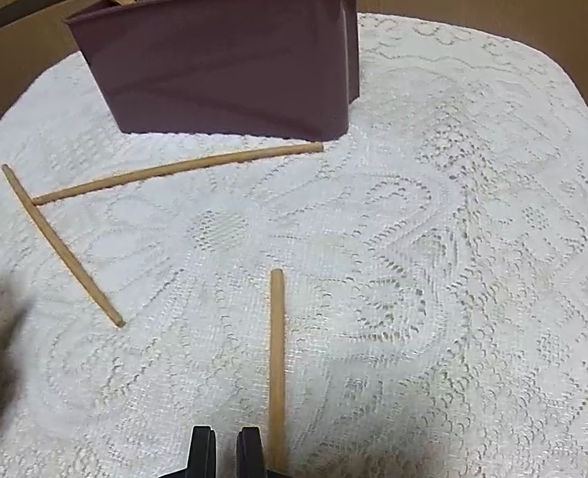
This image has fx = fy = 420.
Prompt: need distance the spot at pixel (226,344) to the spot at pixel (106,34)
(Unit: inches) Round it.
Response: 9

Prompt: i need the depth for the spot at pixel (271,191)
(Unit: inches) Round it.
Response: 10

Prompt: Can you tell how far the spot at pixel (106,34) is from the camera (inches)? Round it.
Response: 10

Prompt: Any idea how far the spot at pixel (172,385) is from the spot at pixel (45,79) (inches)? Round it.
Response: 18

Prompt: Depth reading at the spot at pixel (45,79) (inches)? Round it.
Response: 18

